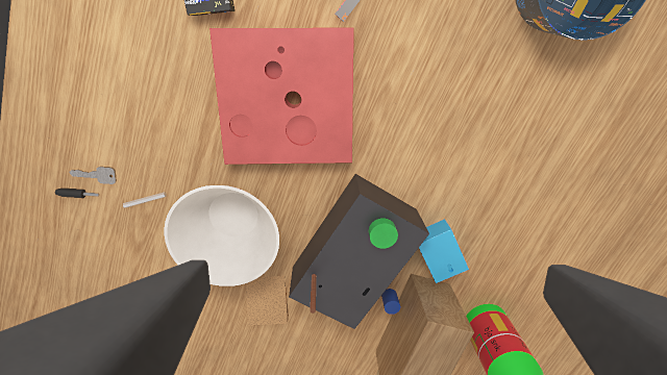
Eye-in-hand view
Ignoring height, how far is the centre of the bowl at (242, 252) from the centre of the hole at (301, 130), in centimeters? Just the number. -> 14.0
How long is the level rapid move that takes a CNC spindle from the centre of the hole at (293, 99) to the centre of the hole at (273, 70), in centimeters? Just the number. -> 3.6
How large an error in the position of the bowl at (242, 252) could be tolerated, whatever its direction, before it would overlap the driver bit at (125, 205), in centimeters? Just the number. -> 4.5
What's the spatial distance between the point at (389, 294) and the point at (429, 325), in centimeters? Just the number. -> 9.1
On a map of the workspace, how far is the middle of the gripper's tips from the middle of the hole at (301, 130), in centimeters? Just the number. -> 5.6
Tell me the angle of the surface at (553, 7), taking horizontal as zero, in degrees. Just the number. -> 0
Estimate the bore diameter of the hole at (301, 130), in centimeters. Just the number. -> 3.4
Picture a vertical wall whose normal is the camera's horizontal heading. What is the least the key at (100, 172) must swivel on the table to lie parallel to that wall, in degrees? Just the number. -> 5
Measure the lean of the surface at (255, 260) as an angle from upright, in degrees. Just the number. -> 26
